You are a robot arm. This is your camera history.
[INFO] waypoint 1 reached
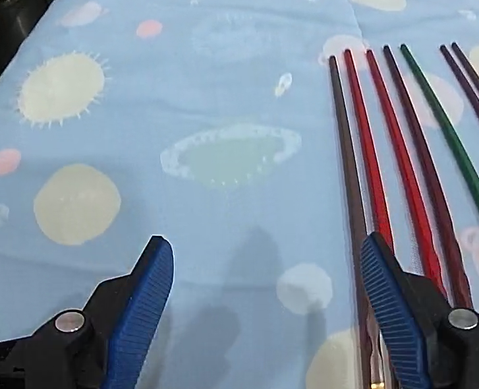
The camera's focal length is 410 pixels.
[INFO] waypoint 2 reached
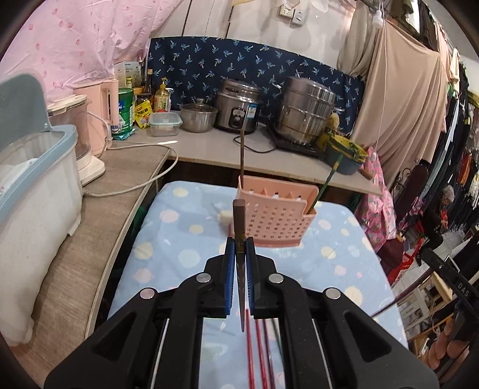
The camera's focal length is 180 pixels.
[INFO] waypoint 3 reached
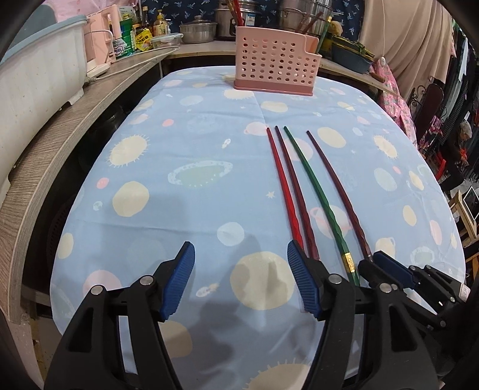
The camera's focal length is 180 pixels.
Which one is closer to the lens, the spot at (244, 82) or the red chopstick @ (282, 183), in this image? The spot at (244, 82) and the red chopstick @ (282, 183) differ in depth, and the closer of them is the red chopstick @ (282, 183).
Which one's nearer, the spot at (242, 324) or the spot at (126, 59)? Between the spot at (242, 324) and the spot at (126, 59), the one more in the foreground is the spot at (242, 324).
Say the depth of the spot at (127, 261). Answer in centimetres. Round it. In this image, the depth of the spot at (127, 261) is roughly 14 cm.
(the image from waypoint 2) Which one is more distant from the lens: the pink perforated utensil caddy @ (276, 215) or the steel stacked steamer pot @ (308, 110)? Of the pink perforated utensil caddy @ (276, 215) and the steel stacked steamer pot @ (308, 110), the camera is farther from the steel stacked steamer pot.
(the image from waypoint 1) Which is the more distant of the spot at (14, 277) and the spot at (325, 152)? Of the spot at (14, 277) and the spot at (325, 152), the more distant from the viewpoint is the spot at (325, 152).
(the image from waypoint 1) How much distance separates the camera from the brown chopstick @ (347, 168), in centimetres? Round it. The distance from the camera to the brown chopstick @ (347, 168) is 21 cm.
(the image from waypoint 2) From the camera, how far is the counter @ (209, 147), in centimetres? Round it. The estimated depth of the counter @ (209, 147) from the camera is 72 cm.
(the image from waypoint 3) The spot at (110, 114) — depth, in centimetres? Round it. From the lens, the spot at (110, 114) is about 39 cm away.
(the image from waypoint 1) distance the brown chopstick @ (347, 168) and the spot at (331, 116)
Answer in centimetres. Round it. The segment joining the brown chopstick @ (347, 168) and the spot at (331, 116) has a length of 4 cm.
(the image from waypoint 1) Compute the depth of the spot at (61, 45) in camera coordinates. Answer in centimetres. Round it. The spot at (61, 45) is at a depth of 26 cm.
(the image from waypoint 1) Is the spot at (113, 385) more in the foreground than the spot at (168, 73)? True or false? True
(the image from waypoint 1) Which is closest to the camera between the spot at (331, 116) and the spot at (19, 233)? Of the spot at (19, 233) and the spot at (331, 116), the one nearer the lens is the spot at (19, 233).
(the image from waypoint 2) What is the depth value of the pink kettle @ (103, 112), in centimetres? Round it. The camera sees the pink kettle @ (103, 112) at a depth of 41 cm.
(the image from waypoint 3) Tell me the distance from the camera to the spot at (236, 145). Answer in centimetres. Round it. Relative to the camera, the spot at (236, 145) sits at a depth of 24 cm.
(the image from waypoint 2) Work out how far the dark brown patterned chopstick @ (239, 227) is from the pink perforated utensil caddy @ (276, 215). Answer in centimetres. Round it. The dark brown patterned chopstick @ (239, 227) and the pink perforated utensil caddy @ (276, 215) sit about 27 cm from each other.
